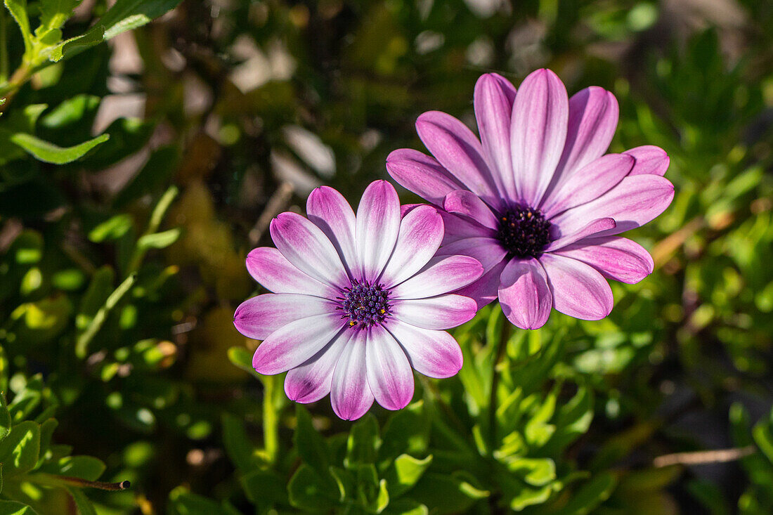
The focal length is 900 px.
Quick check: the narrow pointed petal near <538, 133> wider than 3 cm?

no

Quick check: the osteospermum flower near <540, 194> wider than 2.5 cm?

yes

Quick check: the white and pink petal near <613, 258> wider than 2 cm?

no

